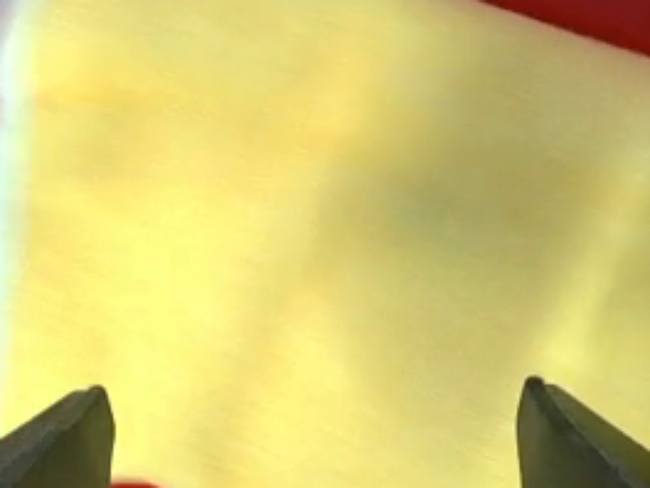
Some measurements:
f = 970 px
The point at <286, 151> is at a depth of 18.7 centimeters.
Out of the point at <151, 104> and the point at <567, 11>, closest to the camera is the point at <151, 104>.
Straight-line distance, the point at <16, 60> to the point at <259, 97>: 4.7 centimeters.
The point at <286, 151> lies at a distance from the point at <43, 114> of about 4.8 centimeters.
The point at <259, 97> sits 18.3 centimeters from the camera.
